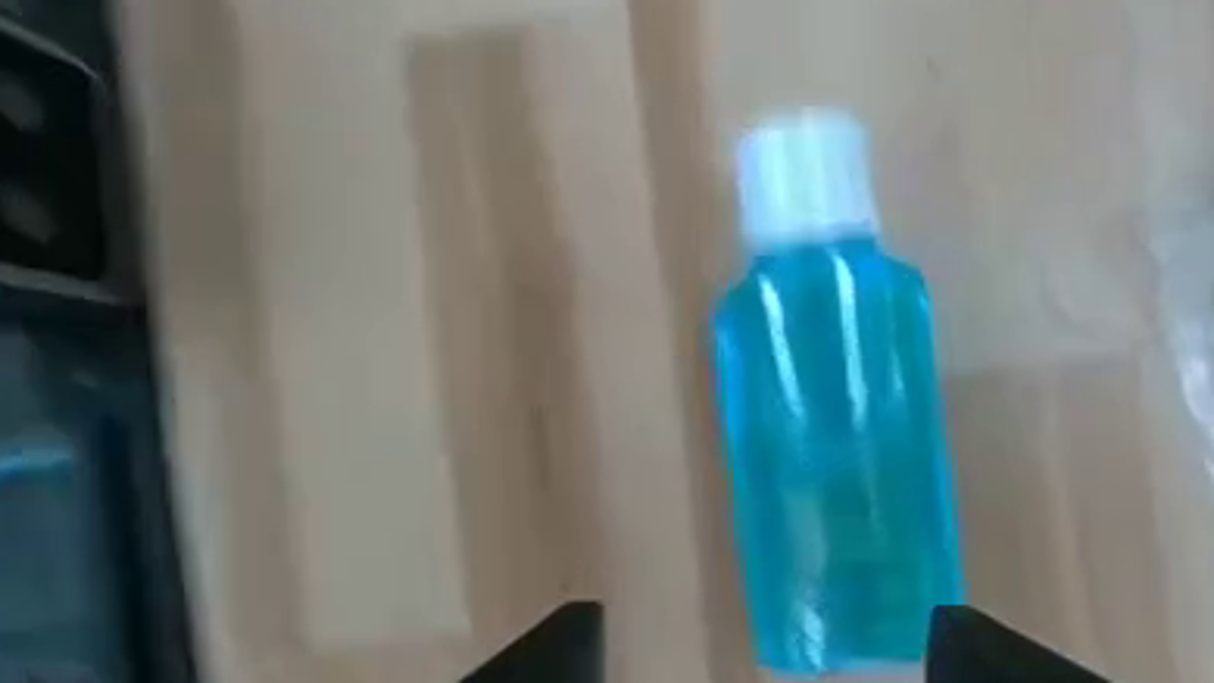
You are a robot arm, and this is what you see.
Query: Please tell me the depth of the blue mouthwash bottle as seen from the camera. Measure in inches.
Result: 6.4
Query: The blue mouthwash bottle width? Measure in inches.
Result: 1.4
